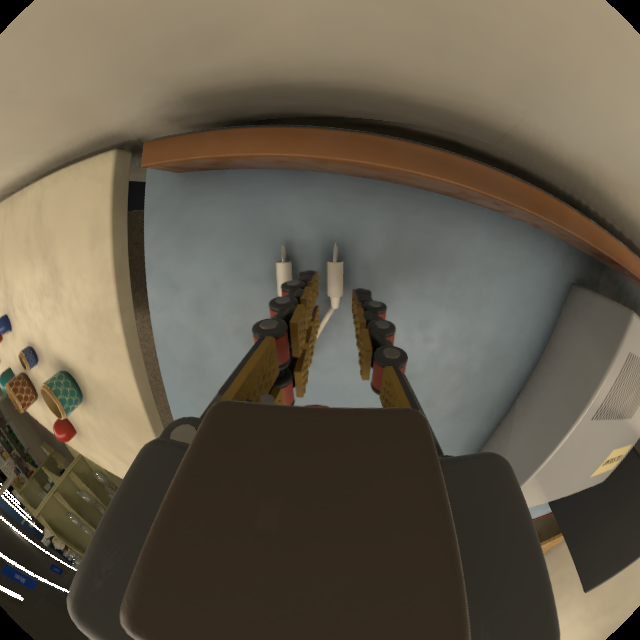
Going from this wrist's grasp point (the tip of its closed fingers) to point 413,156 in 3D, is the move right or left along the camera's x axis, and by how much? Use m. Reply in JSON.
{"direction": "right", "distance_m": 0.044}

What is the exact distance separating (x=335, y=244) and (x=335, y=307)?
4.9cm

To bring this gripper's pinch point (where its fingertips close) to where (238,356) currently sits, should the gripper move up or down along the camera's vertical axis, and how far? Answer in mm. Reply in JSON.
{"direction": "down", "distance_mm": 40}

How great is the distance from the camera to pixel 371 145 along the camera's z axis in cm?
12.0

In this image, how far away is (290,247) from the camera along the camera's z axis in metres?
0.196

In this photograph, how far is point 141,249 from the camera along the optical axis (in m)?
1.064

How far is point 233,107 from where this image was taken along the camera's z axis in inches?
6.17

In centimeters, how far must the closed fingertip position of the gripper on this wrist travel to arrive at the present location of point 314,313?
1.6

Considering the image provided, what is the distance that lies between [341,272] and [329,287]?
0.048ft

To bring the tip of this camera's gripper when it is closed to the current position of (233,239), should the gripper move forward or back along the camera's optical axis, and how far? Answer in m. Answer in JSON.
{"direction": "forward", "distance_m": 0.027}

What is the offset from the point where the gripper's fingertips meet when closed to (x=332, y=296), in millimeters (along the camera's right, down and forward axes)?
(0, -13, 28)

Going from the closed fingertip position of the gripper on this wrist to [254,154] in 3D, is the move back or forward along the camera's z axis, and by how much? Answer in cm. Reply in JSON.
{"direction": "back", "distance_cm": 4.2}

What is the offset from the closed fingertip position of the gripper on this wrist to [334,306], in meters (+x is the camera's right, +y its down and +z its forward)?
(0.002, -0.005, 0.034)

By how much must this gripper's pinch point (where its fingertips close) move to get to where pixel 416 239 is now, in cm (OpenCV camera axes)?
(6.5, -5.7, 1.7)

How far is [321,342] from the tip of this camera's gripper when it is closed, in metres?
0.063

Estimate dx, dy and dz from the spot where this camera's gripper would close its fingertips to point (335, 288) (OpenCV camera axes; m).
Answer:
(0.002, -0.018, 0.025)

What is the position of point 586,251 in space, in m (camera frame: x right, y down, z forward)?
(0.269, -0.069, 0.154)

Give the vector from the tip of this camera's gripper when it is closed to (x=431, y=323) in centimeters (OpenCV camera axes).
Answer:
(8.7, 0.8, 4.2)

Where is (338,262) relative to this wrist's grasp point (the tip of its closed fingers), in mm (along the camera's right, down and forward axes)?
(4, -37, 18)
